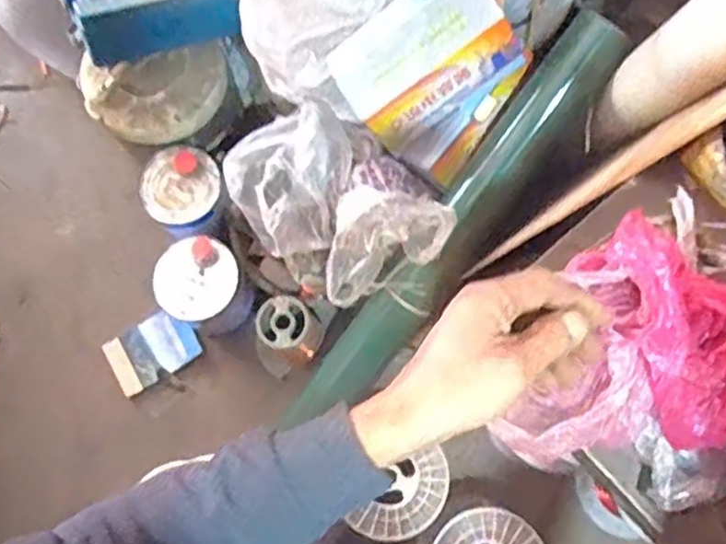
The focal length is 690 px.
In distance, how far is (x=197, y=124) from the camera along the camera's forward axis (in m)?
1.406

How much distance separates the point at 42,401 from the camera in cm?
156.5

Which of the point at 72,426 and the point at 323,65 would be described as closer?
the point at 323,65

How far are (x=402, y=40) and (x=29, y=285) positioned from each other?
1.117 meters

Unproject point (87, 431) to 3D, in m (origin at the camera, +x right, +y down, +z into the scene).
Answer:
(-0.606, 0.351, 1.540)

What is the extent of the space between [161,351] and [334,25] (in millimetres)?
832

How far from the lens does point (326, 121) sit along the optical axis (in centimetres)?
117.3

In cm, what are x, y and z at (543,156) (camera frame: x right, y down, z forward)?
(29.5, -18.9, 112.8)

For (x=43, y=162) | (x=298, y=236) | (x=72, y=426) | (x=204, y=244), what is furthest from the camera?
(x=43, y=162)

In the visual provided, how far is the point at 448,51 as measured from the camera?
1.045 m

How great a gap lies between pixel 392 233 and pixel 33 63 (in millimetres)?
1157

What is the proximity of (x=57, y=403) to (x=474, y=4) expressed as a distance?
3.981 ft

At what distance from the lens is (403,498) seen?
3.989 ft

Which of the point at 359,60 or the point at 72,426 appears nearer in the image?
the point at 359,60

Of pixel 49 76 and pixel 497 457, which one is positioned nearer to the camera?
pixel 497 457

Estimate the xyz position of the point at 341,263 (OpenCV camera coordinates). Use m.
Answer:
(-0.036, -0.014, 1.160)

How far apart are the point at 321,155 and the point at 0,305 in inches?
37.64

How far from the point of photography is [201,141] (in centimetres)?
154.4

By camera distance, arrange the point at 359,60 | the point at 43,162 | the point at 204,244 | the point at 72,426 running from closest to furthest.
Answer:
1. the point at 359,60
2. the point at 204,244
3. the point at 72,426
4. the point at 43,162

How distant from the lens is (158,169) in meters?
1.438

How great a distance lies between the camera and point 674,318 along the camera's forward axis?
0.536m

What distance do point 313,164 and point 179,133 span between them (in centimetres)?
38.2

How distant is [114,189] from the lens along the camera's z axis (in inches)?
68.10
